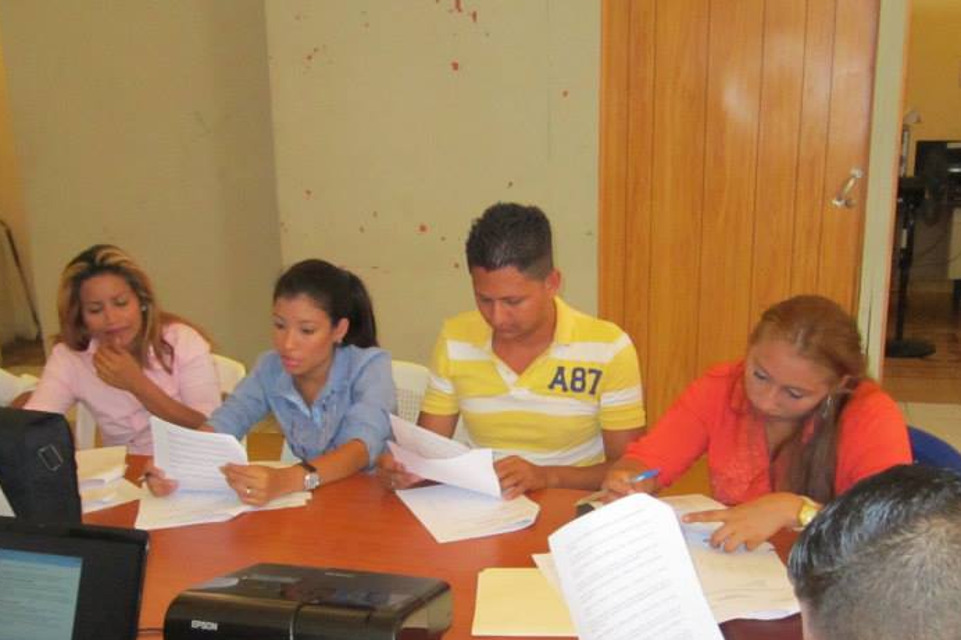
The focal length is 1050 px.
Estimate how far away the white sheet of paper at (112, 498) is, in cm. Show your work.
Edges: (81, 507), (145, 493)
True size: about 13.7 cm
Size in pixels = sqrt((145 - 81)^2 + (507 - 493)^2) = 66 px
Depth = focal length * true size / size in pixels = 1050 * 13.7 / 66 = 218.0 cm
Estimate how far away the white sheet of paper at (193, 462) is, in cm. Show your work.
Edges: (151, 439), (248, 462)
True size: about 20.4 cm
Size in pixels = sqrt((248 - 151)^2 + (462 - 439)^2) = 100 px
Depth = focal length * true size / size in pixels = 1050 * 20.4 / 100 = 214.2 cm
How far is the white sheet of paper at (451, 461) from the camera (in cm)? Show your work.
Edges: (388, 443), (499, 482)
True size: about 23.0 cm
Size in pixels = sqrt((499 - 388)^2 + (482 - 443)^2) = 118 px
Depth = focal length * true size / size in pixels = 1050 * 23.0 / 118 = 204.7 cm
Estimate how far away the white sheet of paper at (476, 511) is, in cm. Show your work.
Edges: (404, 505), (539, 506)
True size: about 25.7 cm
Size in pixels = sqrt((539 - 404)^2 + (506 - 505)^2) = 135 px
Depth = focal length * true size / size in pixels = 1050 * 25.7 / 135 = 199.9 cm
